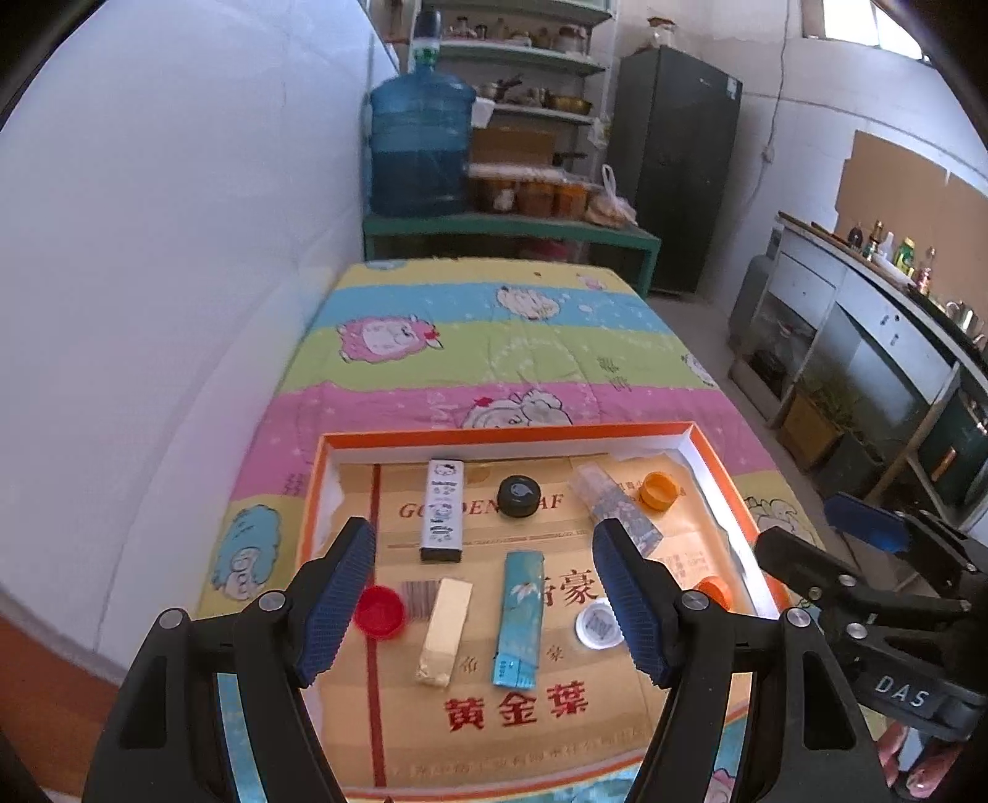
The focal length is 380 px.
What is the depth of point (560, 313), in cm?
49.6
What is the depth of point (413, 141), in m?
0.731
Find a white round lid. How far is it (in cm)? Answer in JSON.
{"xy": [598, 631], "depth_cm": 18.9}
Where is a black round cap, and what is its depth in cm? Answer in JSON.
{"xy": [519, 495], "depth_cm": 25.2}
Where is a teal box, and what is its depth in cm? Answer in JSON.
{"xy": [516, 662], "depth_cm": 17.0}
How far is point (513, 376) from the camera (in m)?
0.377
